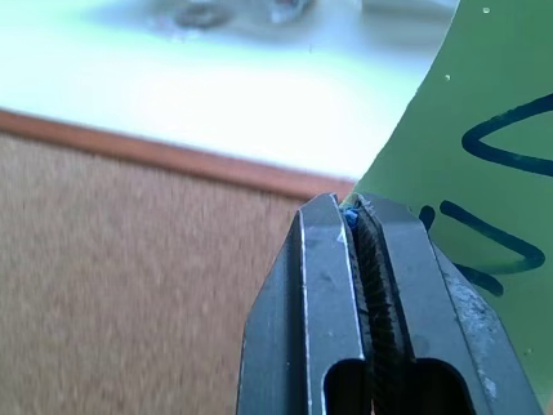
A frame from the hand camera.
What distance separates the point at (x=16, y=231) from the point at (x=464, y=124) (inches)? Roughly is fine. Roughly 8 inches
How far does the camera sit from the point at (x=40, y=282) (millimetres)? Roughly 209 millimetres
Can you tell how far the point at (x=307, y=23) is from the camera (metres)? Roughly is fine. Roughly 0.37 metres
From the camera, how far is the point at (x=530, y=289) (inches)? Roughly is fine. Roughly 4 inches
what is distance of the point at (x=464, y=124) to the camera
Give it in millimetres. Roughly 109 millimetres
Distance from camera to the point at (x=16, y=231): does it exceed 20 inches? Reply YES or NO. NO
